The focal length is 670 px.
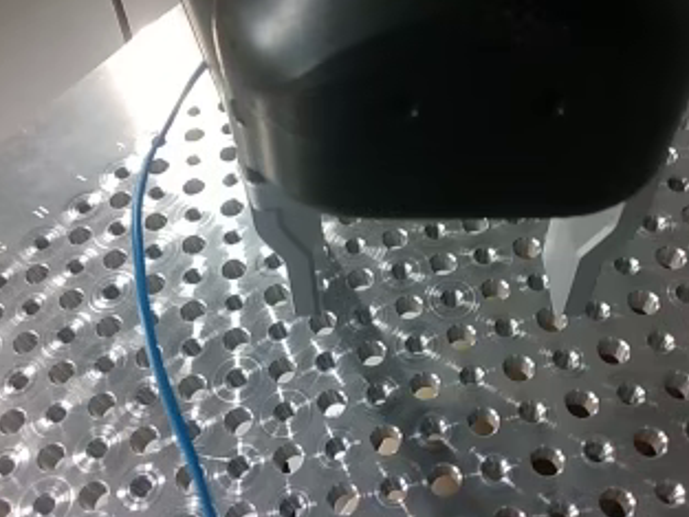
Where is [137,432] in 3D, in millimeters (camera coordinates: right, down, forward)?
(-62, 52, 204)

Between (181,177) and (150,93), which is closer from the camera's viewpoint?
(181,177)

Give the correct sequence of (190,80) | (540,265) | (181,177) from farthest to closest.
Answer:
(190,80), (181,177), (540,265)

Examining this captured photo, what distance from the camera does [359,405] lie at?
0.197 meters

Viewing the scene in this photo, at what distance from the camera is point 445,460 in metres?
0.183

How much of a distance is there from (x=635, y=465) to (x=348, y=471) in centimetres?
7.8

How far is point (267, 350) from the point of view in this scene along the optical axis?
0.700ft

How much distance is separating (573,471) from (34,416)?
0.532 ft

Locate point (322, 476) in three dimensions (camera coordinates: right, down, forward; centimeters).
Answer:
(-0.6, 6.1, 18.7)

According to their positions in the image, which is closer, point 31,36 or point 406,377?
point 406,377

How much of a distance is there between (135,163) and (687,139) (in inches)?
8.25

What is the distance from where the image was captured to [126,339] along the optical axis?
0.737 feet

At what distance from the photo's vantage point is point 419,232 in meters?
0.231

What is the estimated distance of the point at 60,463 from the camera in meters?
0.203

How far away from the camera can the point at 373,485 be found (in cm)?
18.3

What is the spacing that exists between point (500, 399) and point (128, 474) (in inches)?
4.33

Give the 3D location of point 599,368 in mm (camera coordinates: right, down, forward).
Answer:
(75, 32, 191)

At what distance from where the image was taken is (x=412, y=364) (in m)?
0.202

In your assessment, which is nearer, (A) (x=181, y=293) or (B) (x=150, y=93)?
(A) (x=181, y=293)

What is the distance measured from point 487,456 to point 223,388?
8.3cm

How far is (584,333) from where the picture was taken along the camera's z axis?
19.8cm

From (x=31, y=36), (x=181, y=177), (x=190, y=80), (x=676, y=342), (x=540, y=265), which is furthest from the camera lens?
(x=31, y=36)

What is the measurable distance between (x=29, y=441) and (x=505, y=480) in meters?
0.142
